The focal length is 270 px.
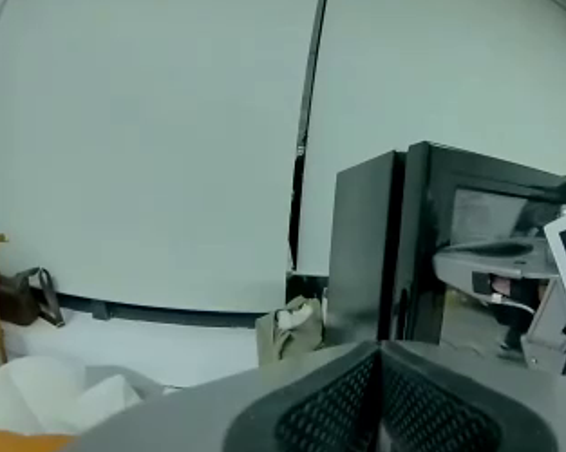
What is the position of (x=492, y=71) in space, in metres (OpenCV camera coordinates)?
(1.000, -0.798, 0.970)

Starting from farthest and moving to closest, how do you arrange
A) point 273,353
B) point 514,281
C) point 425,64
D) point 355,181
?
point 425,64
point 273,353
point 355,181
point 514,281

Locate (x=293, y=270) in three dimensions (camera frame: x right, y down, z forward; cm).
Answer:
(4.0, 17.8, 111.2)

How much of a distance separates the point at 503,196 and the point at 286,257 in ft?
2.934

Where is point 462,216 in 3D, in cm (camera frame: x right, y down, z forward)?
(18.6, -0.9, 24.5)

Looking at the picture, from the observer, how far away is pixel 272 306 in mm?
1115

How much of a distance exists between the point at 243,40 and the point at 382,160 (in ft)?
3.165

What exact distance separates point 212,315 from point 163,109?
2.708ft

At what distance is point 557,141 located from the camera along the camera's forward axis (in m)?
0.981

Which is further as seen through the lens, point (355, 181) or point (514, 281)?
point (355, 181)

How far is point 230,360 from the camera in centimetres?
102.8

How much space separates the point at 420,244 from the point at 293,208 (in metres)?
0.850

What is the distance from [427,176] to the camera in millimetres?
232

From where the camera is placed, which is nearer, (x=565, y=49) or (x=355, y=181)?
(x=355, y=181)

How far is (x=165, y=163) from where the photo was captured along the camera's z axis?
40.77 inches

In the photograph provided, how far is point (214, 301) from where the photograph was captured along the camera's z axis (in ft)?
3.620

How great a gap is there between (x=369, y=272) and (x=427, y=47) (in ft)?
3.939

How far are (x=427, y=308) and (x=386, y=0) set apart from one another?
1.361 m

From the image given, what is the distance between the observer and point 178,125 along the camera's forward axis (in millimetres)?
1020

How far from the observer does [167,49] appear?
98.3 centimetres

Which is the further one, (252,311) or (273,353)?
(252,311)

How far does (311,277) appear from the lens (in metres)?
1.118

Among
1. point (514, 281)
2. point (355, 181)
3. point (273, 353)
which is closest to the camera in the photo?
point (514, 281)
